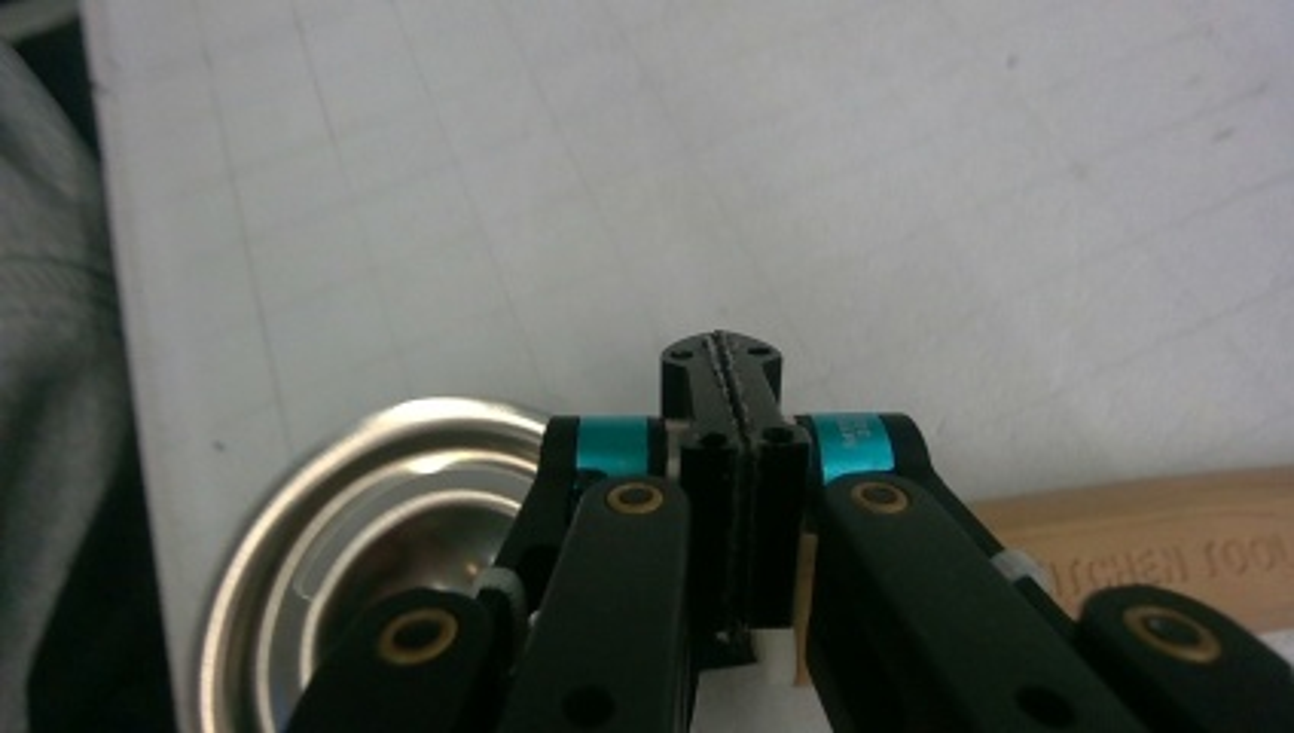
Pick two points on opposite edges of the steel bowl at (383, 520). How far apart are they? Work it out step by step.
Real size ≈ 6.7 cm
Opposite edges: (198, 665), (540, 413)
Size in the image = √((540 − 198)² + (665 − 413)²) = 425 px
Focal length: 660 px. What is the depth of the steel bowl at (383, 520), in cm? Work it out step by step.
Distance from the camera = focal length × real size / size in the image = 660 × 6.7 / 425 = 10.4 cm
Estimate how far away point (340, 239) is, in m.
0.14
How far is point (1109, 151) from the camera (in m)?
0.14
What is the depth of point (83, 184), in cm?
21.4
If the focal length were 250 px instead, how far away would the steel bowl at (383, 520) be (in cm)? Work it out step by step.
Distance from the camera = focal length × real size / size in the image = 250 × 6.7 / 425 = 3.9 cm
